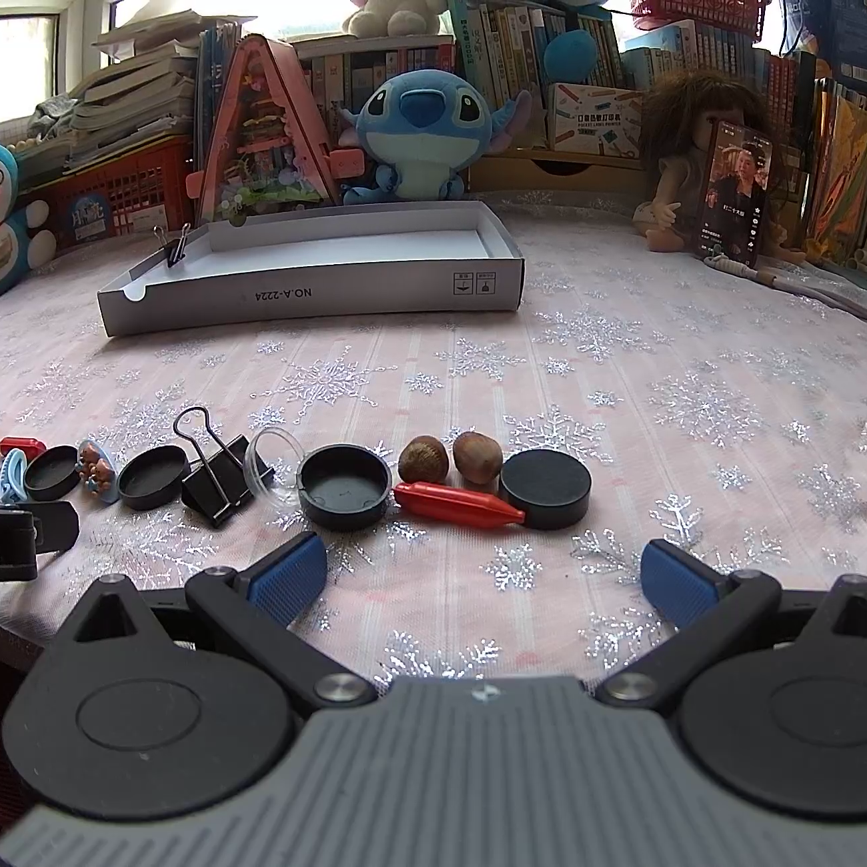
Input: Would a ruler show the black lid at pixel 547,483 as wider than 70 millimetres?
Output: Nope.
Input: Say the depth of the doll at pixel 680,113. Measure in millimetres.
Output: About 460 millimetres.
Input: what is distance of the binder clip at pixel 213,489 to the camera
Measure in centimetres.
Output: I'd say 16.1 centimetres.
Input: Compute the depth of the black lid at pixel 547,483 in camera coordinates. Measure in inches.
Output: The depth is 6.9 inches.
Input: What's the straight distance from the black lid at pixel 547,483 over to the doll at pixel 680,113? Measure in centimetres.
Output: Roughly 51.6 centimetres.
